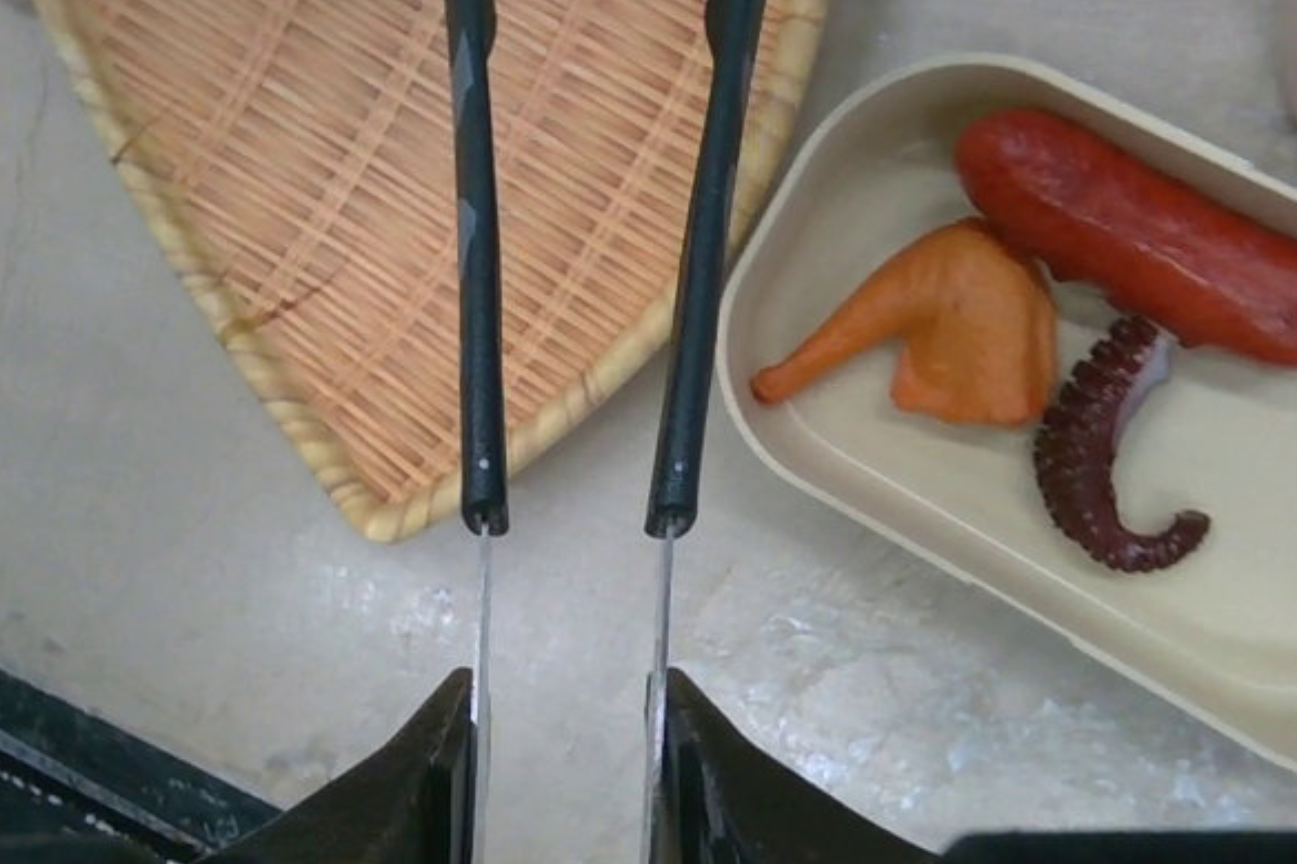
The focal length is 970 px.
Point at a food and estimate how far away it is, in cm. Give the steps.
Location: (953, 296)
Opposite edges: (900, 406), (918, 240)
Span in pixels = sqrt((918 - 900)^2 + (406 - 240)^2) = 167 px
Real span ≈ 4.0 cm
Depth = focal length * real span / span in pixels = 970 * 4.0 / 167 = 23.2 cm
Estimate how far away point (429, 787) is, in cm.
9.5
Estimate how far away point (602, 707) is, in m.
0.297
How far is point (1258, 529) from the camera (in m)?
0.234
